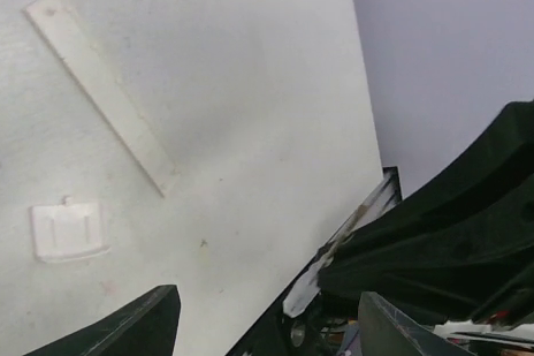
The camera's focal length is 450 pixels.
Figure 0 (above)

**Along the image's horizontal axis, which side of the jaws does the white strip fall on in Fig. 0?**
left

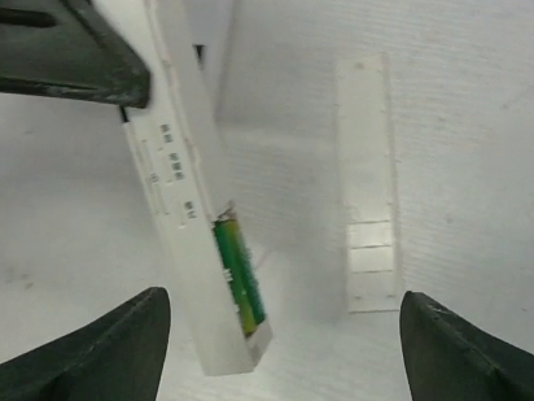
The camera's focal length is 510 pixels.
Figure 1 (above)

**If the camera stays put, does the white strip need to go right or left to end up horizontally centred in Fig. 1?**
left

